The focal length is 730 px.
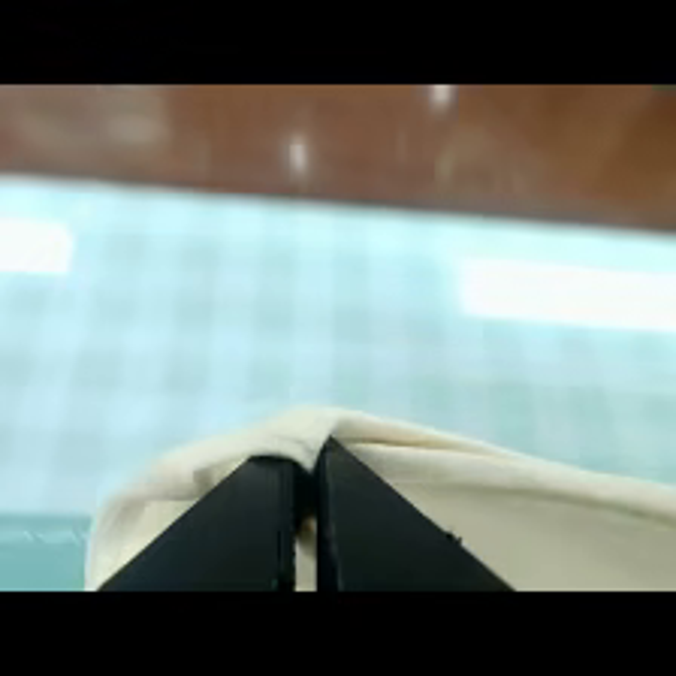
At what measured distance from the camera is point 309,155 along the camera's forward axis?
63.5cm

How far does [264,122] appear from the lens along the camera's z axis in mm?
648

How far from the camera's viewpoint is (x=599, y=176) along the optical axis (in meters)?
0.67
